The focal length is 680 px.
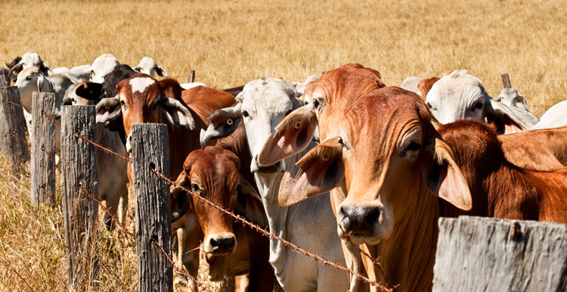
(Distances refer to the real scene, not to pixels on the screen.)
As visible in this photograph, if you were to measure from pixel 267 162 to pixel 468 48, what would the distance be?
19.4 meters

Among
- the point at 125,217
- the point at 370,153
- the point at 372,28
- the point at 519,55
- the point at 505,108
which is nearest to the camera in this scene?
the point at 370,153

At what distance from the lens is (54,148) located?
662 centimetres

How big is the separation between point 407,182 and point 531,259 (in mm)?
1569

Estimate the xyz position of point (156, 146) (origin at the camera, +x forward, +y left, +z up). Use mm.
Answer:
(3689, 686, -2)

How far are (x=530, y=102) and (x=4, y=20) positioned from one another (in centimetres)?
2674

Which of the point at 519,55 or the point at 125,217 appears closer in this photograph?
the point at 125,217

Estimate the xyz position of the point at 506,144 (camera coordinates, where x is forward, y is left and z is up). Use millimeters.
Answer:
(4742, -1547, 8)

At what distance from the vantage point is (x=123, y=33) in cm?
2873

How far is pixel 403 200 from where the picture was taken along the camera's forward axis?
3.17 meters

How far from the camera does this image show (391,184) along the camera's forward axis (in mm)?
3082

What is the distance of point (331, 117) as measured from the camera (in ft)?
13.2

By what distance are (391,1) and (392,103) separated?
3487 cm

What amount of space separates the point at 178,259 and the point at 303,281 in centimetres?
158

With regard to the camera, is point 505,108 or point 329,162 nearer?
point 329,162

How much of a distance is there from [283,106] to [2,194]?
415 cm

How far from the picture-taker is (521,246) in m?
1.61

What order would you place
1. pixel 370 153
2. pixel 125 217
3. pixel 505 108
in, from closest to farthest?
pixel 370 153 < pixel 505 108 < pixel 125 217

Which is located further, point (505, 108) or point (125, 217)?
point (125, 217)

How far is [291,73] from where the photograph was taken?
1891 cm

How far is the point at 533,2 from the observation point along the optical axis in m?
34.3

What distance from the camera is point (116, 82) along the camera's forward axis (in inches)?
309

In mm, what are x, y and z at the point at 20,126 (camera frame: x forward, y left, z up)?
(8906, 3426, 251)
